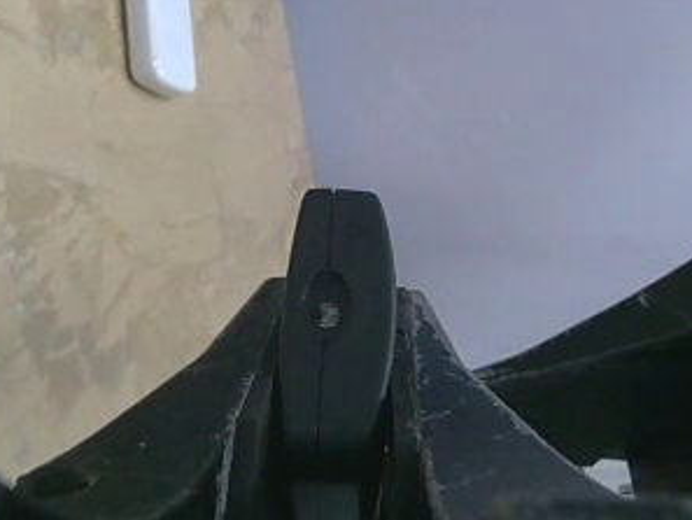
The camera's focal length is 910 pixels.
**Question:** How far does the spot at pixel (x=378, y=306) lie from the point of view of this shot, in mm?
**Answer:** 108

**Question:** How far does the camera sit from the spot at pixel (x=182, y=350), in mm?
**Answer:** 499

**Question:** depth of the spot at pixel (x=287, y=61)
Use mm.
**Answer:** 753

